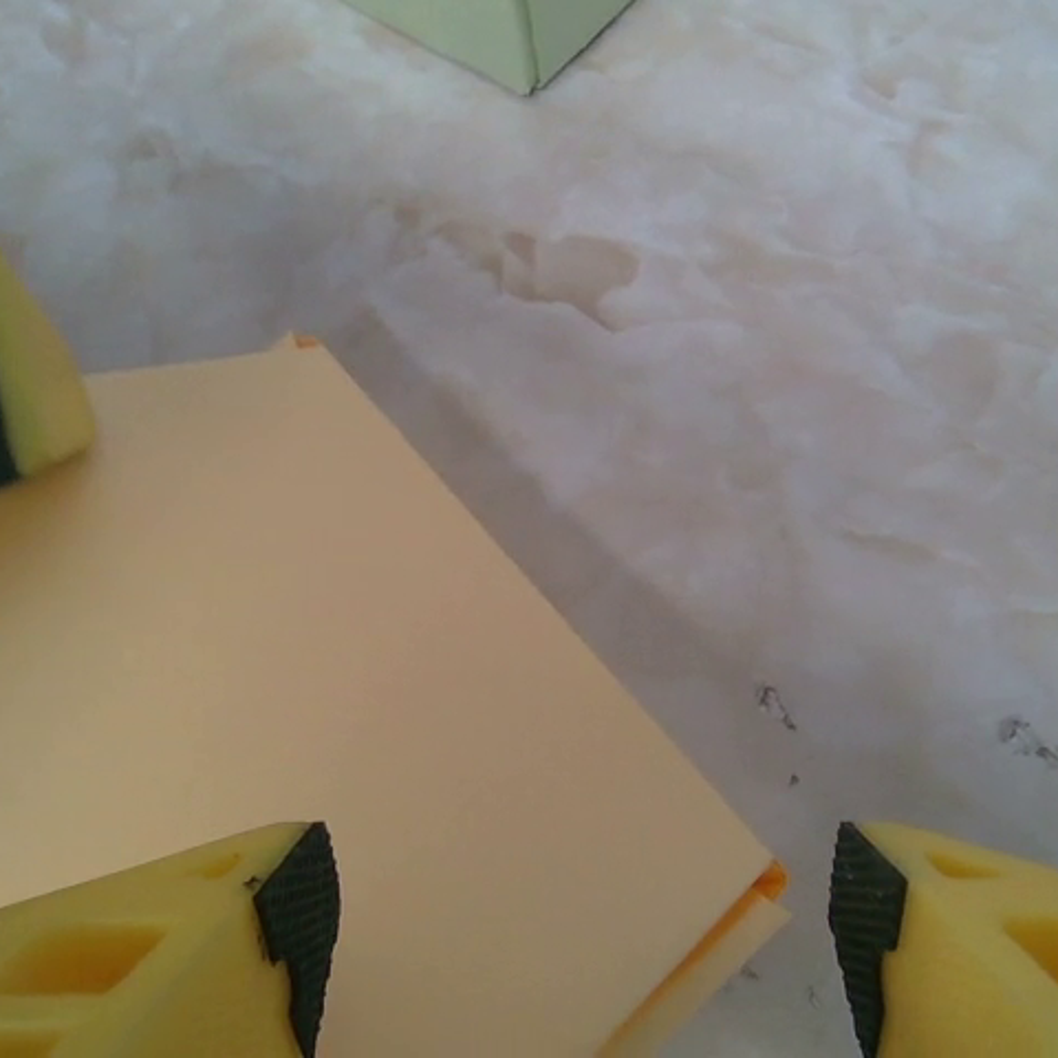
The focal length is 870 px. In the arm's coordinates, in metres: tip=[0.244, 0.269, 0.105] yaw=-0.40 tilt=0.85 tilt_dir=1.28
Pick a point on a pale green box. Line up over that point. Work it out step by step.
Pale green box: at (519, 42)
Where the gripper would land: (641, 881)
Error right in the picture: about -0.025 m
Error up in the picture: about 0.221 m
Picture right, in the arm's axes = (cos(yaw), sin(yaw)) = (cos(-0.40), sin(-0.40)) = (0.921, -0.389)
Picture up, in the arm's axes = (-sin(yaw), cos(yaw)) = (0.389, 0.921)
Move = error right * picture right + error up * picture up = -0.025 * (0.921, -0.389) + 0.221 * (0.389, 0.921) = (0.063, 0.213) m
New position = tip + move = (0.244, 0.269) + (0.063, 0.213) = (0.307, 0.482) m
Length of the move = sqrt(0.063^2 + 0.213^2) = 0.222 m
Lined up before moving (within 0.02 m)? 0.222 >= 0.02, so no
